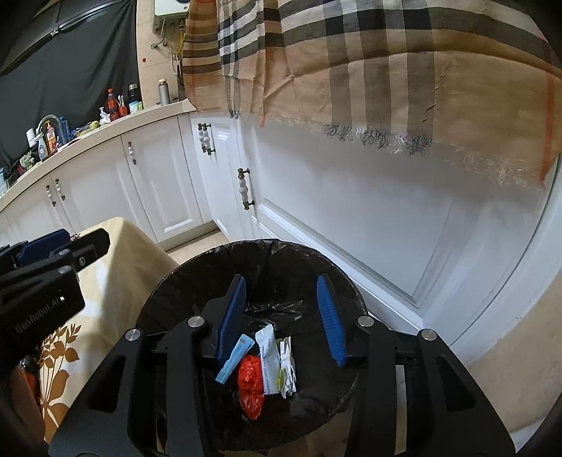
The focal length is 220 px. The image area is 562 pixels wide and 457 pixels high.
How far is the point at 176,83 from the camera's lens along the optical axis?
1.117m

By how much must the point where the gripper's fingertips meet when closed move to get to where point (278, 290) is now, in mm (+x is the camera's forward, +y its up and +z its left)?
(214, -68, 7)

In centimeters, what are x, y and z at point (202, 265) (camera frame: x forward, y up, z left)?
(30.6, -5.8, 11.9)

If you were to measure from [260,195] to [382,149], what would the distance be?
363 mm

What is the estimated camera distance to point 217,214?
1072 mm

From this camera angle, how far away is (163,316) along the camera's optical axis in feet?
0.795

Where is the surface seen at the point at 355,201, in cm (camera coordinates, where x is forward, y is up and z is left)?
(28.7, 3.4, -10.1)

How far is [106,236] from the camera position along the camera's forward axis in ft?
0.751

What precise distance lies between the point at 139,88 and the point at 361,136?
5.358 ft

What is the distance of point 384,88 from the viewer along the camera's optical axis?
0.138 metres

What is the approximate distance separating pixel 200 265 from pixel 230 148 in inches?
15.73

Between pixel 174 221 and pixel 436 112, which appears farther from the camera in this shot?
pixel 174 221

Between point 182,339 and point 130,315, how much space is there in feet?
0.630

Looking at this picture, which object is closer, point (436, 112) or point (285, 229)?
point (436, 112)

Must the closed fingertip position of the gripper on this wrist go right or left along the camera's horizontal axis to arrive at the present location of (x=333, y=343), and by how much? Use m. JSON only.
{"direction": "right", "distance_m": 0.020}

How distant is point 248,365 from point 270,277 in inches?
5.57

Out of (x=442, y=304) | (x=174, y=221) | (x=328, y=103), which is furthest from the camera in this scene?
(x=174, y=221)

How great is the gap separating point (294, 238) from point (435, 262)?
303mm

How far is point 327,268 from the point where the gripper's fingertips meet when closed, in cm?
15.4

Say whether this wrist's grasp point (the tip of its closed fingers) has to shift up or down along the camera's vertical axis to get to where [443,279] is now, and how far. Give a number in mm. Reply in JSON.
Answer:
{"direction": "down", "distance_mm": 27}

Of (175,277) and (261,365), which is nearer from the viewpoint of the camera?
(261,365)

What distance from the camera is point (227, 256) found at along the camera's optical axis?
1.045 feet

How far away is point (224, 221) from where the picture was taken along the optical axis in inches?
38.63

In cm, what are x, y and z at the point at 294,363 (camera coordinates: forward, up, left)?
(25.6, -18.8, -1.7)

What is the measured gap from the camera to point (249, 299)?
34.5 centimetres

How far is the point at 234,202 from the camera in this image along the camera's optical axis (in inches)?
29.26

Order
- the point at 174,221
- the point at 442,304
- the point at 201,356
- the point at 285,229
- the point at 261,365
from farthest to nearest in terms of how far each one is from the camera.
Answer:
the point at 174,221
the point at 285,229
the point at 261,365
the point at 442,304
the point at 201,356
